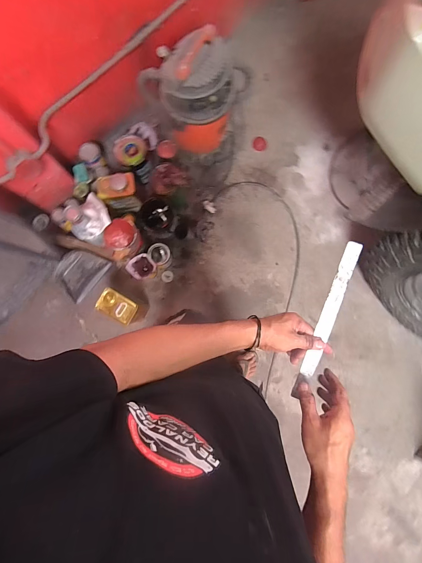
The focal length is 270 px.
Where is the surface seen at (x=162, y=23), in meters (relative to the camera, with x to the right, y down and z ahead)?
(-0.194, -1.022, 1.070)

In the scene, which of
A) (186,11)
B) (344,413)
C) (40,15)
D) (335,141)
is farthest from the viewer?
(335,141)

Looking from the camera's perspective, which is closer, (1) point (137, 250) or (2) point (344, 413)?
(2) point (344, 413)

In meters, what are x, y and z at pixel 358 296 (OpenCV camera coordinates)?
(0.733, 0.074, 1.365)

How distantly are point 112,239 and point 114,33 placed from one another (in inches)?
30.35

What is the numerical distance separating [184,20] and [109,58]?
348 mm

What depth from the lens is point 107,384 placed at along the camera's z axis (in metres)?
0.288

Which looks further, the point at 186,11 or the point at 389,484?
the point at 389,484

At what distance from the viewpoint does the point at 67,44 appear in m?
0.946

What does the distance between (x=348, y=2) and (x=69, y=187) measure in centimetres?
166.6

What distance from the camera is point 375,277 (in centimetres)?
122.8

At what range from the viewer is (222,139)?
1420mm

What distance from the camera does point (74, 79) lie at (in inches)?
41.62

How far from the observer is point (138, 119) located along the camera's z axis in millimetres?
1338

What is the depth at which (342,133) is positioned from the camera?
143.1cm

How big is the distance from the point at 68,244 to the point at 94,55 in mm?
789

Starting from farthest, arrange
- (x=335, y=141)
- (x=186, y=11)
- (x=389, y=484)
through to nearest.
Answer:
(x=335, y=141)
(x=389, y=484)
(x=186, y=11)

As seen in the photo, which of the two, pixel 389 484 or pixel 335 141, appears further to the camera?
pixel 335 141

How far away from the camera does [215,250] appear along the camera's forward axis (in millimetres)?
1449

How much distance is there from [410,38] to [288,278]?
96.6 centimetres

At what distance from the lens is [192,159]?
1.417 meters

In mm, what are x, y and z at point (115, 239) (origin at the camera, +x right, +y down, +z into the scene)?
(-423, -185, 1205)

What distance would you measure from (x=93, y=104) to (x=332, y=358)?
162.0 cm
